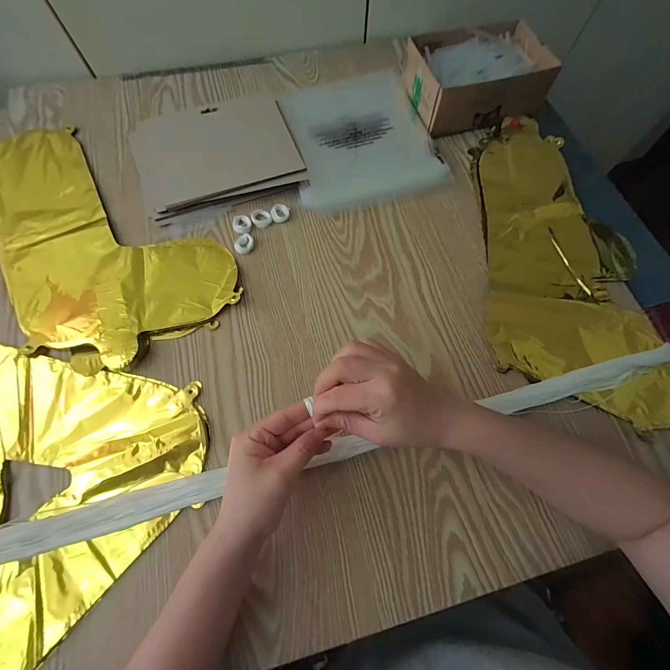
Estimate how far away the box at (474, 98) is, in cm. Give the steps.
Opposite edges: (406, 90), (559, 59)
True size ≈ 23.9 cm
Size in pixels = √((559 - 406)² + (90 - 59)²) = 156 px
Focal length ≈ 320 px
Depth = focal length × true size / size in pixels = 320 × 23.9 / 156 = 49.0 cm
